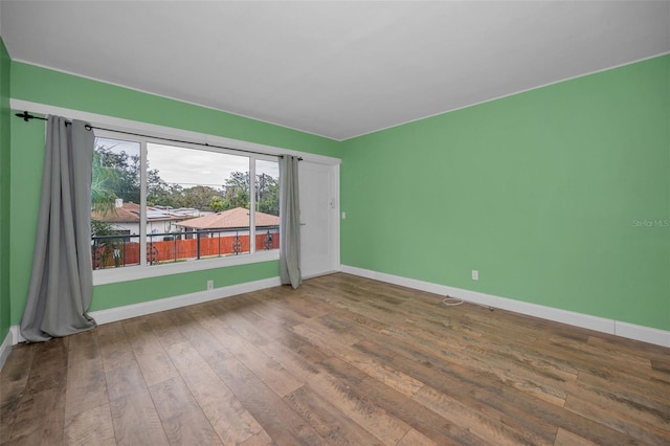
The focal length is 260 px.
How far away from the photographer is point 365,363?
217cm

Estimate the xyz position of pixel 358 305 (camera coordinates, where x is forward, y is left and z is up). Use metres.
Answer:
(3.49, -0.31, -1.09)

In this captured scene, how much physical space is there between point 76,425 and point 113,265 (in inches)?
77.8

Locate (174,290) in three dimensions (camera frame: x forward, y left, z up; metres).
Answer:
(3.37, 2.06, -0.87)

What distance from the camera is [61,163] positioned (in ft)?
8.53

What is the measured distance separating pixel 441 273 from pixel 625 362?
1961mm

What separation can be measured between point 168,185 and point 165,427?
2816 millimetres

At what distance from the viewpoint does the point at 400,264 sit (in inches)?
174

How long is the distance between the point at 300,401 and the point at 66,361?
2060 mm

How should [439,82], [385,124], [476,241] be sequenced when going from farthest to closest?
[385,124] > [476,241] > [439,82]

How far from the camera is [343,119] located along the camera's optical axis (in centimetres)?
410

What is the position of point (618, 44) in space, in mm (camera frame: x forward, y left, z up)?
(2227, -2398, 1511)

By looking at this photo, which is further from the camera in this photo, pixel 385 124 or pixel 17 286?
pixel 385 124

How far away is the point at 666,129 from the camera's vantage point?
92.5 inches

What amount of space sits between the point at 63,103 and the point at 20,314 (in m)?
2.09

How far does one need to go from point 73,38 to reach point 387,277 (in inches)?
181

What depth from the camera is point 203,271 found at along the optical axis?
3625mm

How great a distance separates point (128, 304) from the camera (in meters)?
3.05

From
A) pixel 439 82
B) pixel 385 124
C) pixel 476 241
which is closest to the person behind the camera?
pixel 439 82

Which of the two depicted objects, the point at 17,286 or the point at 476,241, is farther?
the point at 476,241

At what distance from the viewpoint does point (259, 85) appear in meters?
2.94

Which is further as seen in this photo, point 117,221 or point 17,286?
point 117,221

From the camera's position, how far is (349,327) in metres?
2.84
